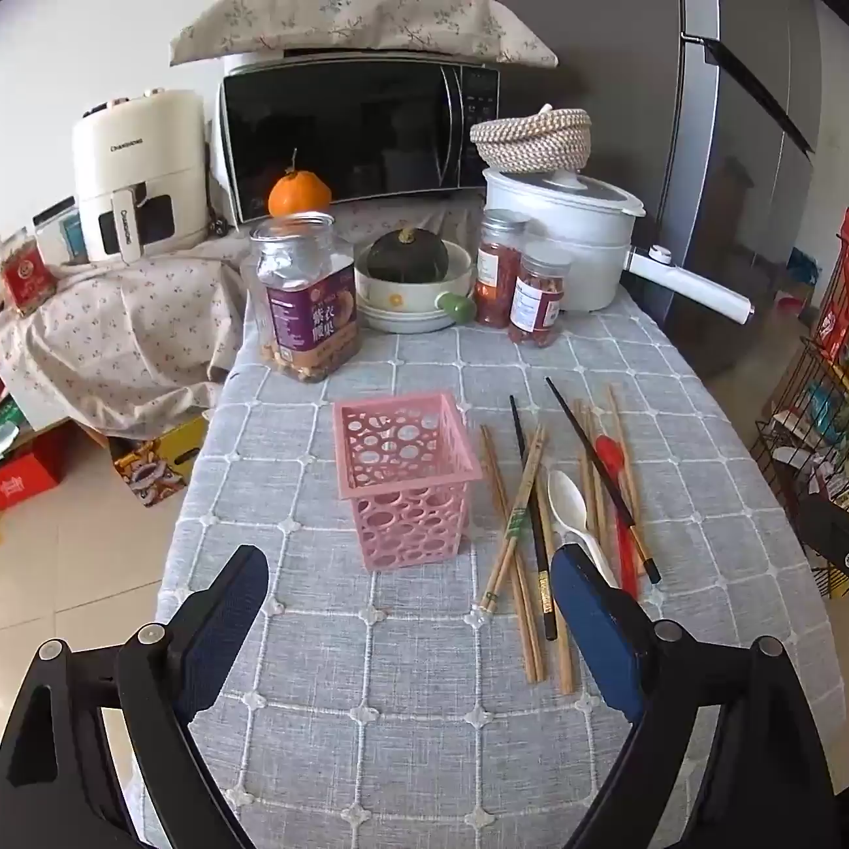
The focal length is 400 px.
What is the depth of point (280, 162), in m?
0.465
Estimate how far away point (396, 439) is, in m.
0.284
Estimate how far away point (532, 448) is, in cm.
35.1
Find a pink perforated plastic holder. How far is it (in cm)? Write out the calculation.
Location: (407, 464)
Endpoints: (401, 396), (418, 563)
Size in the image = √((418 − 401)² + (563 − 396)²) = 168 px
Physical size ≈ 11.9 cm
Distance = focal length × physical size ÷ size in the image = 400 × 11.9 ÷ 168 = 28.3 cm
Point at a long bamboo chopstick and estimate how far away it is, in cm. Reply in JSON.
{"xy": [522, 599], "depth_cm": 26.0}
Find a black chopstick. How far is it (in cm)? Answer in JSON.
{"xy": [606, 479], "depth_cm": 32.6}
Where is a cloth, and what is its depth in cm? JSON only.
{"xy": [366, 718], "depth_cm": 20.7}
